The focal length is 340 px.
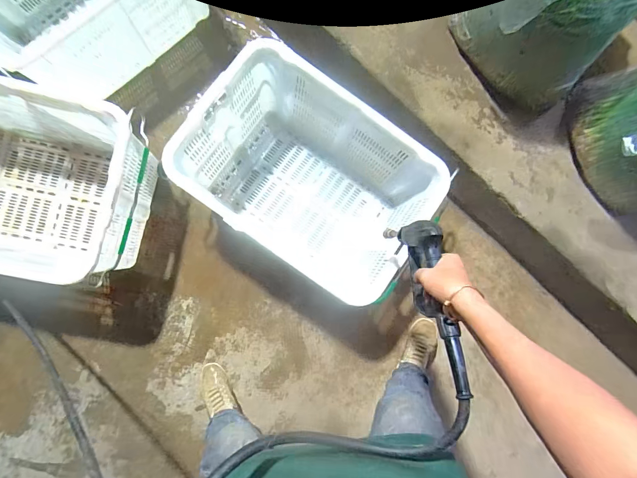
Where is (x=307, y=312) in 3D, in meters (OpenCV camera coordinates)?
(-0.037, 0.254, 1.193)

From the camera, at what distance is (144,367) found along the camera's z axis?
3.700 ft

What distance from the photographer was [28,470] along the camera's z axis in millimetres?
1059

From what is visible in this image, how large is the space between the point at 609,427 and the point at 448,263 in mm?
286

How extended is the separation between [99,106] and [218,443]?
800 mm

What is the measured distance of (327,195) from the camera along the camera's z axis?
1211 millimetres

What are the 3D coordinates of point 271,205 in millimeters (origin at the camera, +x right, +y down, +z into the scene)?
(-166, -118, 1210)

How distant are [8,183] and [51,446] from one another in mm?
837

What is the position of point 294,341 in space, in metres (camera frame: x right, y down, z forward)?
(-0.084, 0.356, 1.192)

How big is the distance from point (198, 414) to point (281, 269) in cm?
55.8

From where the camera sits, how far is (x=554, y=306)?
1.276 metres

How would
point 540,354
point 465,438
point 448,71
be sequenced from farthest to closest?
point 465,438 → point 448,71 → point 540,354

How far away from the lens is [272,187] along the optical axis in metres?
1.209

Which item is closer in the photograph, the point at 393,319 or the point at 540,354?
the point at 540,354

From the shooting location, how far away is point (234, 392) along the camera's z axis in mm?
1158

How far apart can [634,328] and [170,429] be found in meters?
1.504

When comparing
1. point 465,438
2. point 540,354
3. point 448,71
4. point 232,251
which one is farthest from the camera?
point 465,438

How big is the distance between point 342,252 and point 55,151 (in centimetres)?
98.6

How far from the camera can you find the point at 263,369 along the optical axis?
1.185 metres

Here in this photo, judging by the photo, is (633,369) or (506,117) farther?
(633,369)

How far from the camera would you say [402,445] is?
574 mm

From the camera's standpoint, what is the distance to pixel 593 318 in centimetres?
119.1

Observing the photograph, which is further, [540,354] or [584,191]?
[584,191]
